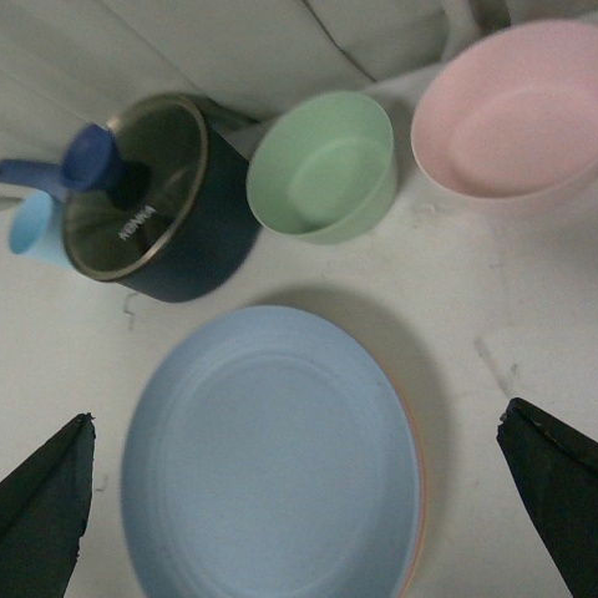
[request] fingertips to the blue plate @ <273, 462>, forward component along the tool axis only (centimetres)?
[reply] 16.9cm.
[request] how much up/down does the arm need to go, in the gripper's own frame, to face the blue plate @ <273, 462> straight on
(Unit: centimetres)
[reply] Down by 19.9cm.
